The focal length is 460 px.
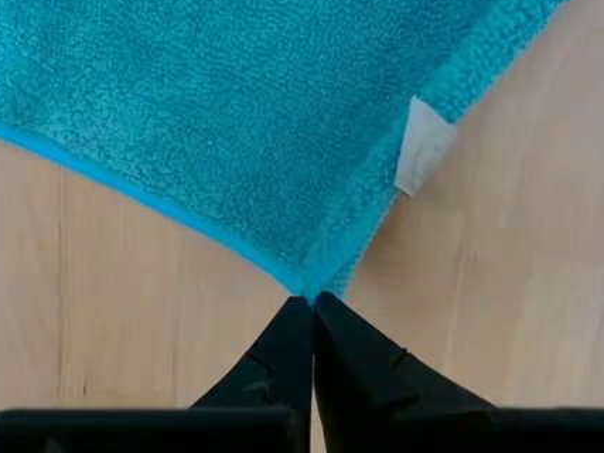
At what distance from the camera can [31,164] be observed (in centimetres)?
15.1

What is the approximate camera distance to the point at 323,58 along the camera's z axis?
14.0 centimetres

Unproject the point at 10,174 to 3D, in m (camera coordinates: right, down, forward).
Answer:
(-0.103, -0.018, 0.152)

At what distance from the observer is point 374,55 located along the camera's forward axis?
139 millimetres

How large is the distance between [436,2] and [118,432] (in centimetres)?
14.1

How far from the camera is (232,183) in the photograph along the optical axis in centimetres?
14.6

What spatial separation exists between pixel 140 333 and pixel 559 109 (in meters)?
0.155

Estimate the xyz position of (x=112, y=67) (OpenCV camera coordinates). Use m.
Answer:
(-0.060, -0.051, 0.141)

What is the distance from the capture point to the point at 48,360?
0.525 feet

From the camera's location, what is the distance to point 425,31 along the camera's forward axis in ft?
0.452

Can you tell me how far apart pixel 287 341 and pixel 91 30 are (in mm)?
120

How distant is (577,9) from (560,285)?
84 millimetres

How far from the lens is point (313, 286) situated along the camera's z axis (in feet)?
0.476

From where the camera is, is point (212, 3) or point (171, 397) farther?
point (171, 397)

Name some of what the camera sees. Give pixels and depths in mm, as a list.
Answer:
- white label [423, 143]: 140 mm

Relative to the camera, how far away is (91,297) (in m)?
0.157
